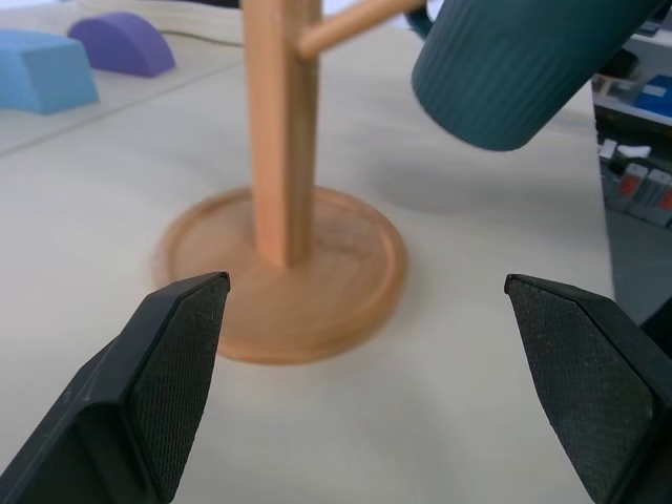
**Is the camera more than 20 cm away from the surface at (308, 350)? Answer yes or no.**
No

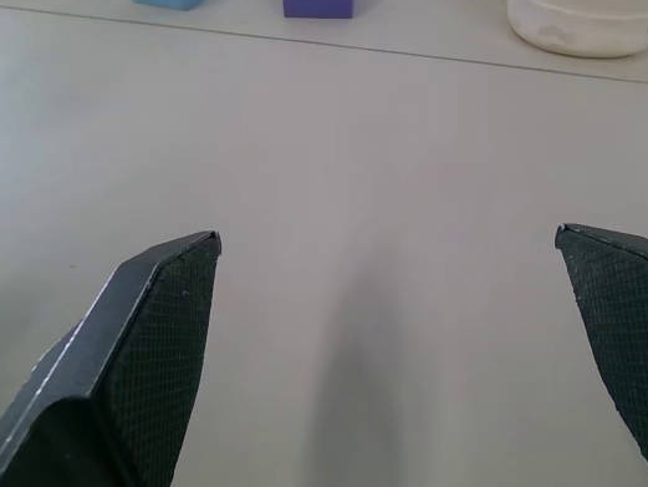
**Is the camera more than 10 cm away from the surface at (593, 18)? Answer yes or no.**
Yes

